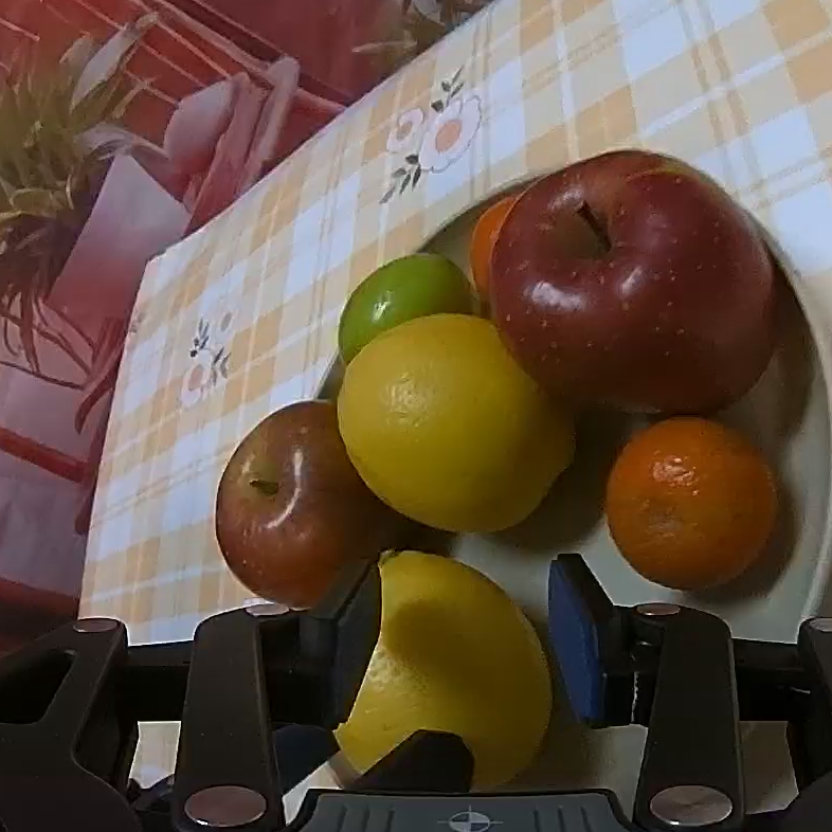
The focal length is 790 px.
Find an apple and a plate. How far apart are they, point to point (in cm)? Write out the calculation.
Apple: at (633, 284), depth ≈ 15.4 cm
Plate: at (826, 433), depth ≈ 15.0 cm
Offset in the image plane ≈ 5.0 cm
Depth offset = 15.4 - 15.0 = 0.4 cm
Straight-line distance = √(offset in the image plane² + depth offset²) = √(5.0² + 0.4²) = 5.0 cm
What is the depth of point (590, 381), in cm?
17.1
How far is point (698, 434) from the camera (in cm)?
15.8
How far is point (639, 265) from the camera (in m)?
0.154
